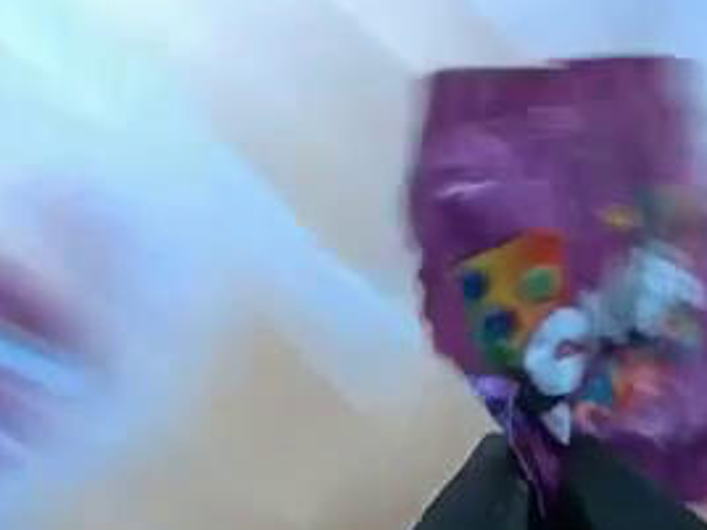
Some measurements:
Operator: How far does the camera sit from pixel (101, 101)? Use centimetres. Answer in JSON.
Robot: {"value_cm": 40.7}
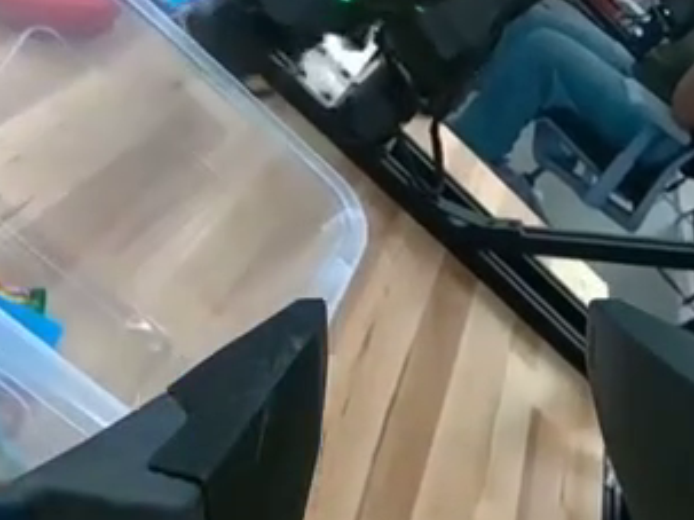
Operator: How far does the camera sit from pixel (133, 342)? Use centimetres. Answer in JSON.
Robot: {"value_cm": 43.1}
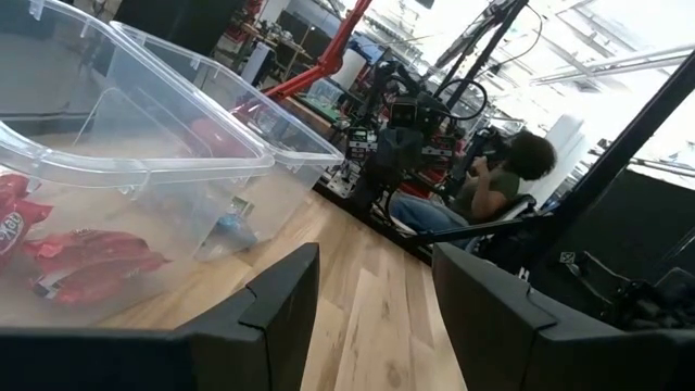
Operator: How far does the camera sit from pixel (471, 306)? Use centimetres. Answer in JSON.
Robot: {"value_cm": 8.1}
